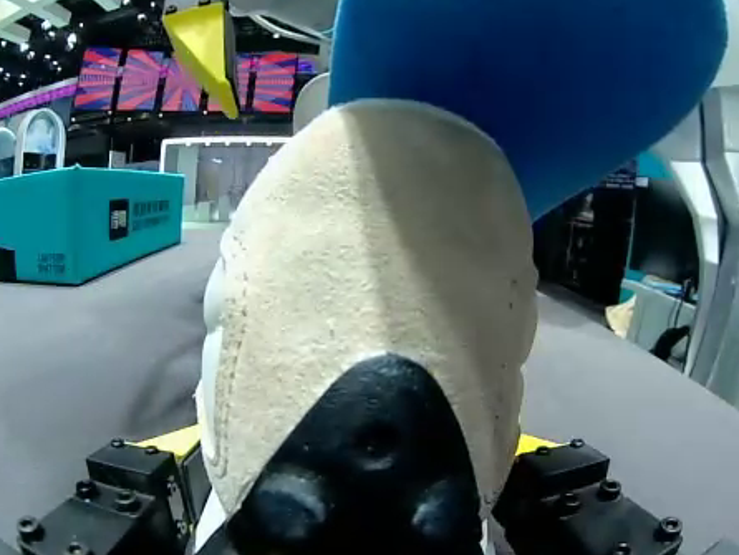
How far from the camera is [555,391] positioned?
0.661ft

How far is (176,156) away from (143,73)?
1.59 metres

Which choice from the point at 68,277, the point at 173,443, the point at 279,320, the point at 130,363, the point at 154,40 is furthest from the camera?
the point at 154,40

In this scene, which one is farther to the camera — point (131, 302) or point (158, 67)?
point (158, 67)

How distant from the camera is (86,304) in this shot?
26.5 cm

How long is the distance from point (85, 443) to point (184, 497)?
91mm

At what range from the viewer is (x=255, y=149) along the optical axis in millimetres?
4894

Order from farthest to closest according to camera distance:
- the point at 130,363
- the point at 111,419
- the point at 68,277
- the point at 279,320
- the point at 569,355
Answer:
the point at 68,277, the point at 569,355, the point at 130,363, the point at 111,419, the point at 279,320

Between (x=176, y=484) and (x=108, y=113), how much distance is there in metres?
6.17

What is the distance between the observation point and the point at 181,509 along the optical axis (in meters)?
0.06

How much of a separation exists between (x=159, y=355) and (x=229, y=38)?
195 millimetres

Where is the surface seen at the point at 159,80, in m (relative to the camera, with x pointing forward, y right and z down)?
(4.093, -3.198, -3.132)

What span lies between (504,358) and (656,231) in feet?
4.48

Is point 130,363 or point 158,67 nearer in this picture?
point 130,363

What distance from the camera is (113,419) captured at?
127 millimetres

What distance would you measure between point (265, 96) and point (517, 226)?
5.63 meters

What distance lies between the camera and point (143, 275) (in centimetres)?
38.3

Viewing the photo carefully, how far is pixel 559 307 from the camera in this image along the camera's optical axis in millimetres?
427

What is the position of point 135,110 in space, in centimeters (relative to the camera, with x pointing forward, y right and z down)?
(409.7, -359.2, -268.2)

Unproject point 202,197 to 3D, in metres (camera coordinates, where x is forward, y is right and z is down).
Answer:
(4.876, -2.541, -1.257)

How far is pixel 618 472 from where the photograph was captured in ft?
0.39

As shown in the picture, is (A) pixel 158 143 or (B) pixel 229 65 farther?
(A) pixel 158 143

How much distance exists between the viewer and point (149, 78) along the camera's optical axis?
401.6 cm
